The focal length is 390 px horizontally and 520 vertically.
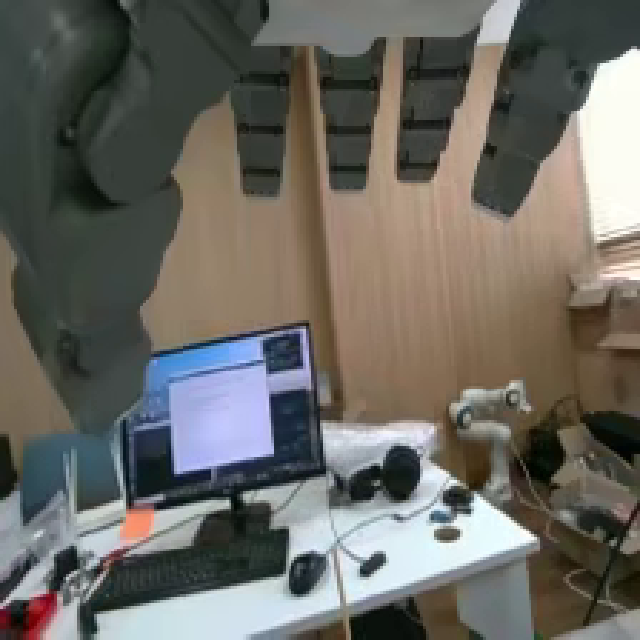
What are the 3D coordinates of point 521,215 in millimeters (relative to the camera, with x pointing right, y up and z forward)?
(1498, 590, 2955)

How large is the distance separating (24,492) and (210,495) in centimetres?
187.6

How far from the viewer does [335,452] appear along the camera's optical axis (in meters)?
1.127

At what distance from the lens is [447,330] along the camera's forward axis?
276.5 cm

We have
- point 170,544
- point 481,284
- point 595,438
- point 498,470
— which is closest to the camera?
point 170,544

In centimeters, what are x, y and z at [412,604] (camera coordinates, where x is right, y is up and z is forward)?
(26.0, -63.1, 114.0)

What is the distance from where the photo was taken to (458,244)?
2.845 meters

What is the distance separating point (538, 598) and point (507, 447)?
2.866 feet

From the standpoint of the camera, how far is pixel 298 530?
0.998m

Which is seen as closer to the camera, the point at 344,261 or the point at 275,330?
the point at 275,330

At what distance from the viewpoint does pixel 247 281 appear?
2679 mm

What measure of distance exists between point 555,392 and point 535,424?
0.251 m

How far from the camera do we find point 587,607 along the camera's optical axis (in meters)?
1.696

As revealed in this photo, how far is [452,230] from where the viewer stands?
2.839 m

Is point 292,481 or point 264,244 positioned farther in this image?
point 264,244

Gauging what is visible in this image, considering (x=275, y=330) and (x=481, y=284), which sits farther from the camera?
(x=481, y=284)

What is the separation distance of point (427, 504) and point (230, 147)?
89.88 inches

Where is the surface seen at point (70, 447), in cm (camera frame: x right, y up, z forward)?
(-149.2, -56.8, 228.0)

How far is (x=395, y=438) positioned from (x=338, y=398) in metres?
1.493

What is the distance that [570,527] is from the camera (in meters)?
1.916

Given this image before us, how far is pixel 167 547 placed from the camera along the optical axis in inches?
40.46

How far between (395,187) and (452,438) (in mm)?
1384

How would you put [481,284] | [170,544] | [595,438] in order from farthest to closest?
[481,284] > [595,438] > [170,544]
